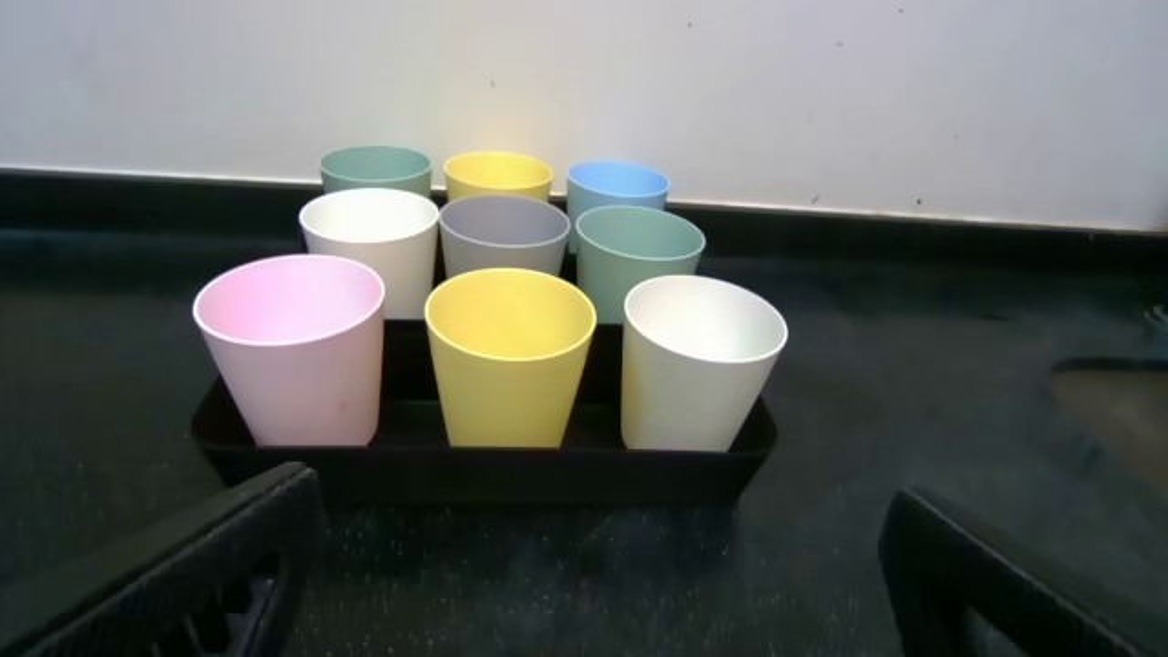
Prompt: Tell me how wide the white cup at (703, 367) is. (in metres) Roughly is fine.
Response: 0.07m

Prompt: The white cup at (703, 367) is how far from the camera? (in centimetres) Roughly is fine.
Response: 26cm

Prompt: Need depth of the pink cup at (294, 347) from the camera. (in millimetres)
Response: 240mm

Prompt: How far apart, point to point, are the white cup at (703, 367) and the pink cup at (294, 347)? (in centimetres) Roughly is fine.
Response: 17cm

